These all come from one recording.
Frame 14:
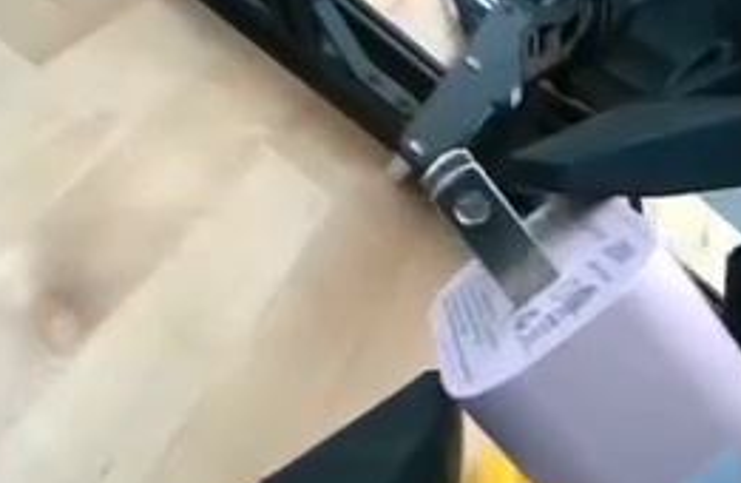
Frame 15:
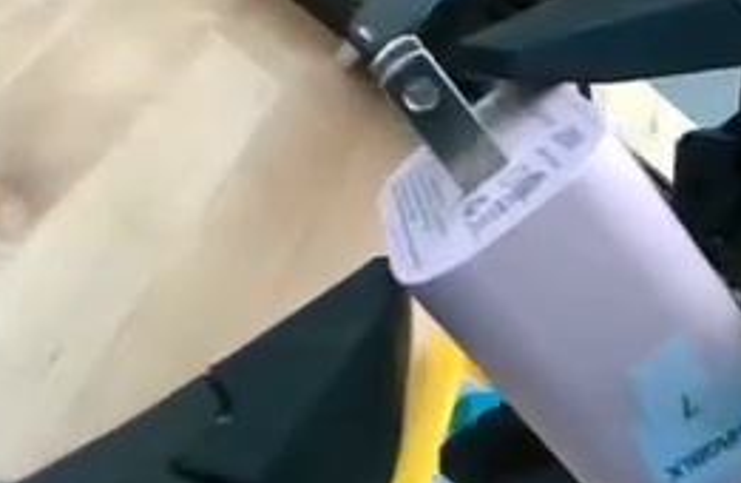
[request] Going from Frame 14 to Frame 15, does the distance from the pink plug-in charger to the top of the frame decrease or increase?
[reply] Decrease.
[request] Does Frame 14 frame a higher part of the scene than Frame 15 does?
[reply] Yes.
